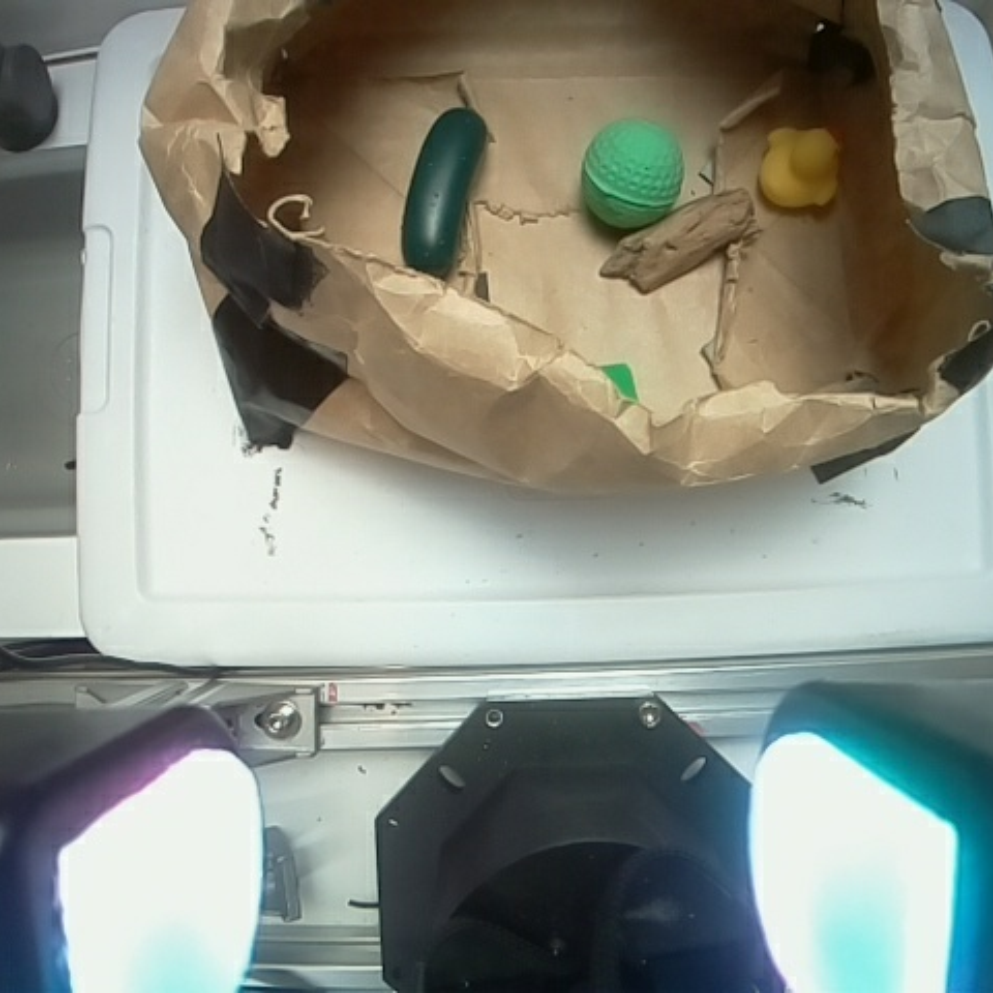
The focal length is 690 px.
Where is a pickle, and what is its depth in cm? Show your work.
Position in the image: (443, 187)
Edges: (410, 181), (468, 196)
Size in the image = √((468 - 410)² + (196 - 181)²) = 60 px
Real size ≈ 2.4 cm
Distance = focal length × real size / size in the image = 690 × 2.4 / 60 = 27.6 cm
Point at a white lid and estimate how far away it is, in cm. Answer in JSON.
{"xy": [578, 561], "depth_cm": 28.2}
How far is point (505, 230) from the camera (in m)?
0.29
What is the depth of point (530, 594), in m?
0.28
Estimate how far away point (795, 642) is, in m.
0.28
